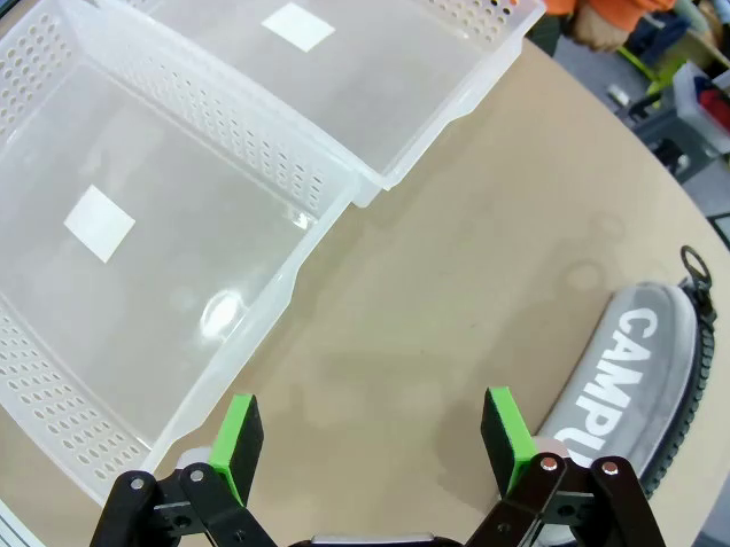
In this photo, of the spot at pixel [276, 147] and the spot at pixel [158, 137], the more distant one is the spot at pixel [158, 137].
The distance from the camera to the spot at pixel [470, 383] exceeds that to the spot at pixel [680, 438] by 8 cm.
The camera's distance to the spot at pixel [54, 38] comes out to 22 cm.
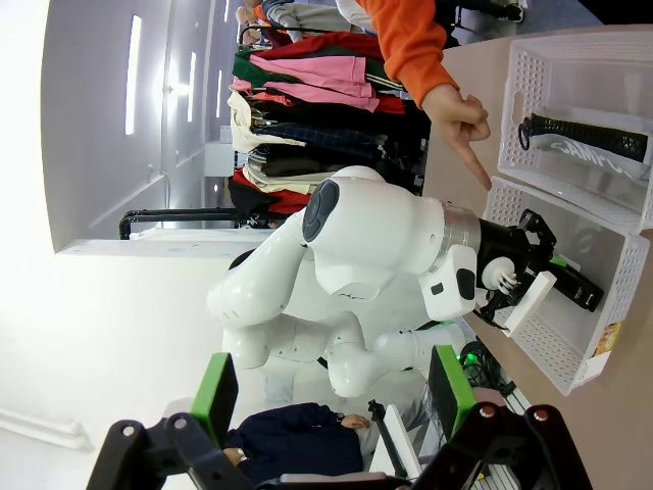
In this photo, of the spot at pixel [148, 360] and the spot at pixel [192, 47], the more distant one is the spot at pixel [192, 47].
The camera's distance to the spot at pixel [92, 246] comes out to 191 cm.
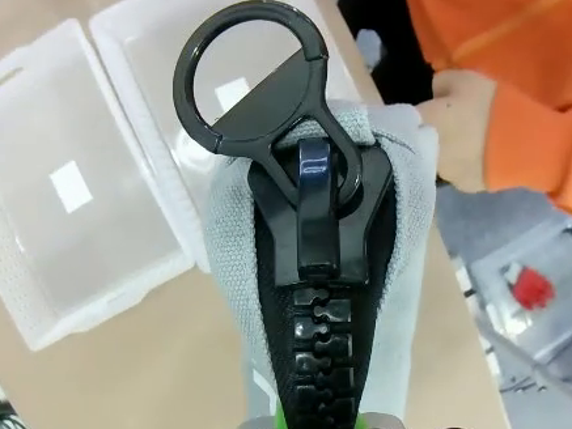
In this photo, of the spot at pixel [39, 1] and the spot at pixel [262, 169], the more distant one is the spot at pixel [39, 1].
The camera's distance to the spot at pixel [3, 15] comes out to 49 cm.
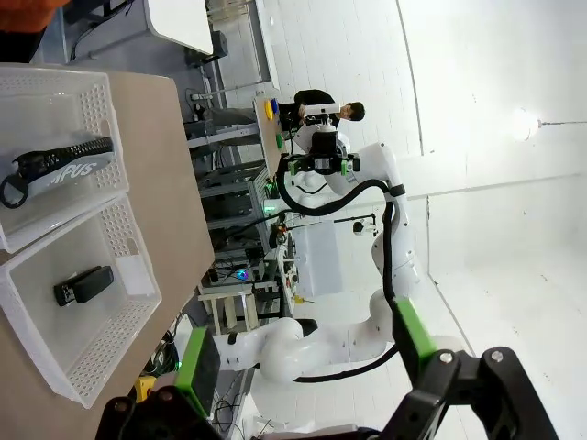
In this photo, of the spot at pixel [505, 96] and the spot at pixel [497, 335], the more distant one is the spot at pixel [505, 96].
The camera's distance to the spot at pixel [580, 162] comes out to 343 cm.
